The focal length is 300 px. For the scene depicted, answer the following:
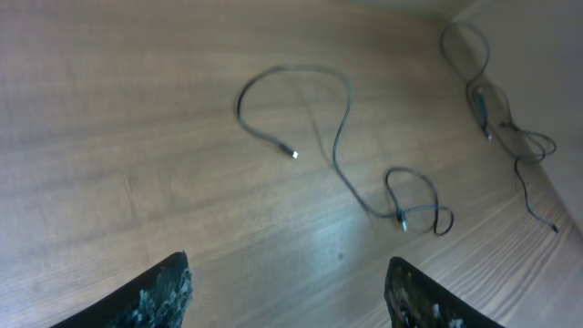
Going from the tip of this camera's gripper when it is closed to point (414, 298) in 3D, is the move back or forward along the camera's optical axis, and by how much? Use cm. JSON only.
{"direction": "back", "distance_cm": 2.0}

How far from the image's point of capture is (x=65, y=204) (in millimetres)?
248

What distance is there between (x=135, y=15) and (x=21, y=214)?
0.251 meters

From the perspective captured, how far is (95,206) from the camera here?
25.8 centimetres

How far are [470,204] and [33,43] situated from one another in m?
0.674

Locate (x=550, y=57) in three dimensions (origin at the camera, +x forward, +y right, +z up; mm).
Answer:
(744, 659, 273)

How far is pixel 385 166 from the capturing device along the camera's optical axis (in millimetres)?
472

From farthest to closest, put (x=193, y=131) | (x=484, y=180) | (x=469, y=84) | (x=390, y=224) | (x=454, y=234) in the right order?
(x=469, y=84), (x=484, y=180), (x=454, y=234), (x=390, y=224), (x=193, y=131)

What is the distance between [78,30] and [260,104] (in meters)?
0.212

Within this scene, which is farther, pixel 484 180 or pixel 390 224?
pixel 484 180

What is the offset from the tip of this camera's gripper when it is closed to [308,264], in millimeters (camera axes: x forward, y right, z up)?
(243, 20, -81)

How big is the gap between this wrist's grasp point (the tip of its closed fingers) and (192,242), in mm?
218

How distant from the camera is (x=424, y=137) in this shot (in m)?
0.561

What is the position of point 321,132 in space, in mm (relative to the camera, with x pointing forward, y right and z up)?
(430, 42, 47)

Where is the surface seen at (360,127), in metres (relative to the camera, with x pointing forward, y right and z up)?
(0.478, 0.110, 0.061)

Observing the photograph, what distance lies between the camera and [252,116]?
0.381 m

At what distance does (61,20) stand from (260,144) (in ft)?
0.813

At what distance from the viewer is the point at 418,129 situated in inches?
22.13

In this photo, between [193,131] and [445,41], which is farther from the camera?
[445,41]

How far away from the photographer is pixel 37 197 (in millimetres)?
241

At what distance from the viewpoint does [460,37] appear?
87.1 centimetres

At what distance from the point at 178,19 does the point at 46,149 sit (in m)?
0.227

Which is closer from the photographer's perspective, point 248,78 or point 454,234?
point 248,78

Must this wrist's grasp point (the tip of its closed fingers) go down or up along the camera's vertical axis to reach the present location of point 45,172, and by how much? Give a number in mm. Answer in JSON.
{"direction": "up", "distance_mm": 27}

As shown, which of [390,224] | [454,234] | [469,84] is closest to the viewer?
[390,224]

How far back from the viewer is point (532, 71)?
0.778 m

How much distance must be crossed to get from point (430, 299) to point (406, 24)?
794 mm
